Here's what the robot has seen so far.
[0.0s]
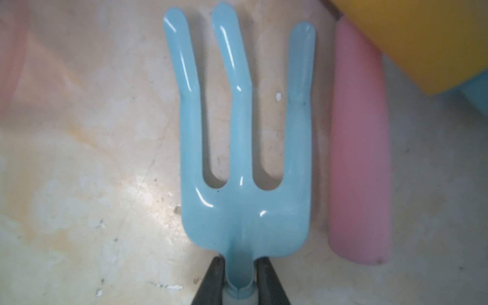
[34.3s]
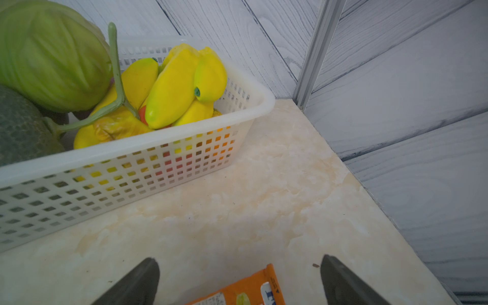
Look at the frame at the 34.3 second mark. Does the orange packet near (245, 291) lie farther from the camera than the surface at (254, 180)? nope
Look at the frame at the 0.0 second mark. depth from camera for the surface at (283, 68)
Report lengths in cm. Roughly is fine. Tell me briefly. It's roughly 9 cm from the lens.
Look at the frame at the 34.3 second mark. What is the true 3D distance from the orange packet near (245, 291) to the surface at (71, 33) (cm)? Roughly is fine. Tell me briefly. About 24 cm, straight-line.
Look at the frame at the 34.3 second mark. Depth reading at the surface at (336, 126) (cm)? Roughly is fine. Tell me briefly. I'd estimate 37 cm.
